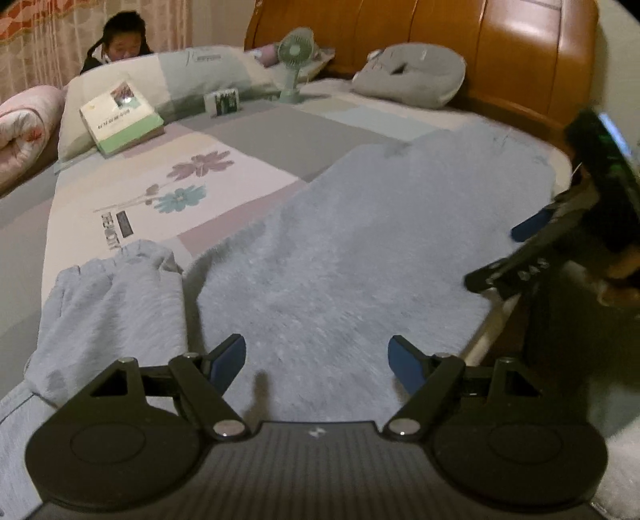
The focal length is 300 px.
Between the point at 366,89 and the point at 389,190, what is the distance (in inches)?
25.11

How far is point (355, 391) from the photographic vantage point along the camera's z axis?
0.556ft

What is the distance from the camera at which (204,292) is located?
0.22 metres

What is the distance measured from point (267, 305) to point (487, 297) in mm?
180

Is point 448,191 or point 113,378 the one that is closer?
point 113,378

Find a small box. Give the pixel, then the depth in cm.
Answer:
(222, 102), 63.5 cm

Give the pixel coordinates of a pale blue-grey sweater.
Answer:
(360, 248)

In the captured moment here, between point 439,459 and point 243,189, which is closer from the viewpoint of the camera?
point 439,459

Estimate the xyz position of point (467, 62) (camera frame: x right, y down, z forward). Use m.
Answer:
(0.471, -0.652, 0.680)

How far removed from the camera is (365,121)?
587 millimetres

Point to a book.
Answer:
(120, 120)

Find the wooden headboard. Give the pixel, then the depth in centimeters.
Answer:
(500, 48), 57.7 centimeters

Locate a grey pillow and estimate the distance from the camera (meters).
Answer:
(412,76), 0.705 meters

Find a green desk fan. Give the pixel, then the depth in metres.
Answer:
(294, 64), 0.671 metres

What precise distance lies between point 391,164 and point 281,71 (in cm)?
88.1

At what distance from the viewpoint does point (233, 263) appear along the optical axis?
0.806 ft

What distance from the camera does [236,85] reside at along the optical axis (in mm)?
709

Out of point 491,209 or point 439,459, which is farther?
point 491,209

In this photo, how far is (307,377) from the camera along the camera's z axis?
0.18 m

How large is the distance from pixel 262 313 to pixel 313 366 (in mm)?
55

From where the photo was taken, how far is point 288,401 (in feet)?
0.54

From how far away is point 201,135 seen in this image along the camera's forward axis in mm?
544

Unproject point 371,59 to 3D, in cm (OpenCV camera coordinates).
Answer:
(18.6, -72.4, 82.8)
